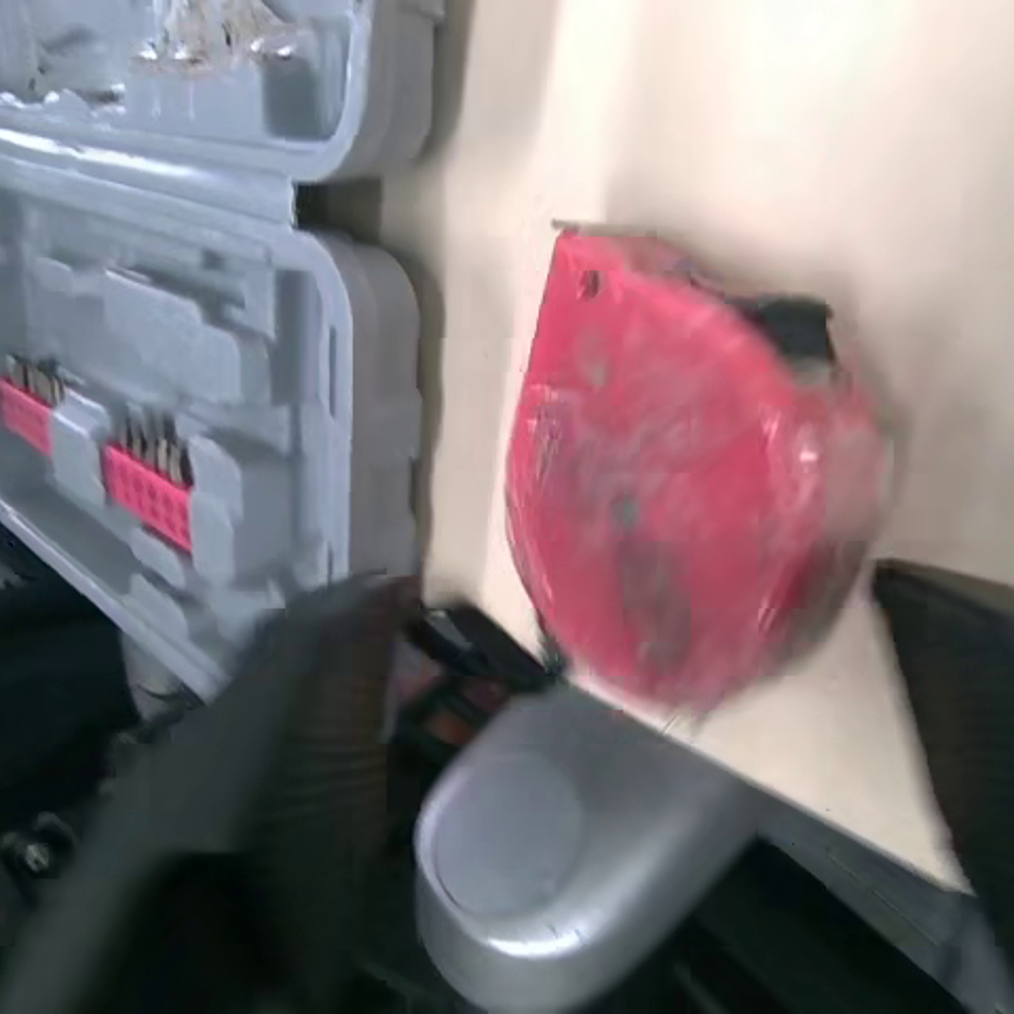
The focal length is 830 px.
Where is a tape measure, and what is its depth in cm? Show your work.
Position in the image: (683, 508)
Opposite edges: (644, 701), (739, 298)
Size in pixels = √((739 - 644)² + (701 - 298)²) = 414 px
Actual size ≈ 5.5 cm
Depth = focal length × actual size / size in pixels = 830 × 5.5 / 414 = 11.0 cm
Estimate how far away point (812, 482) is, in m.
0.091
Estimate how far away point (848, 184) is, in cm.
10.7
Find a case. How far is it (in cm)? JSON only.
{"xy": [176, 320], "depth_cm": 19.0}
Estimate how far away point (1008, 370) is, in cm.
10.0
